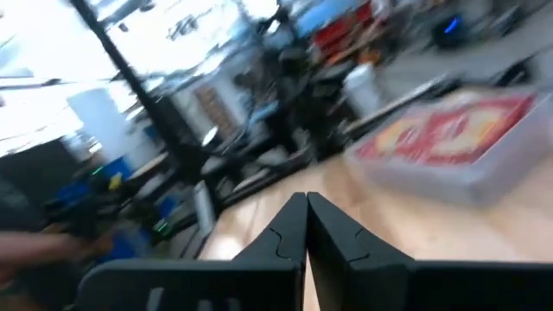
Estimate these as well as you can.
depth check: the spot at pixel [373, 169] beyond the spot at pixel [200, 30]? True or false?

false

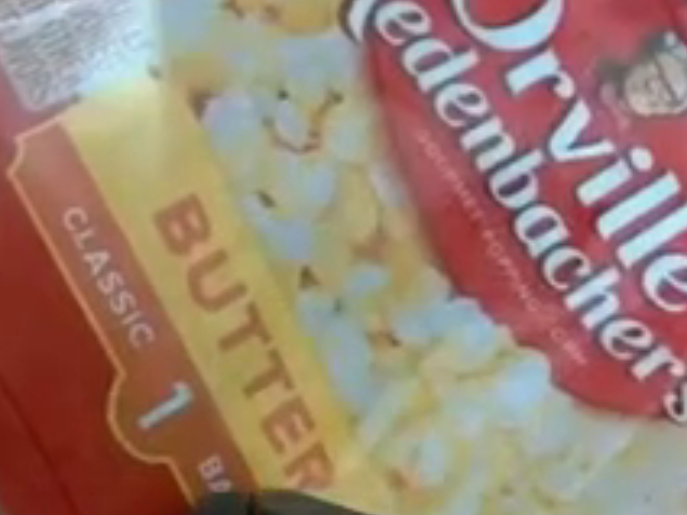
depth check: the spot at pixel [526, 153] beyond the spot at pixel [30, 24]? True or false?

true

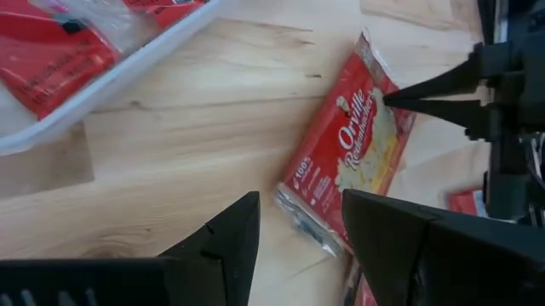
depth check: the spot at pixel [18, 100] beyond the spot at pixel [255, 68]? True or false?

false

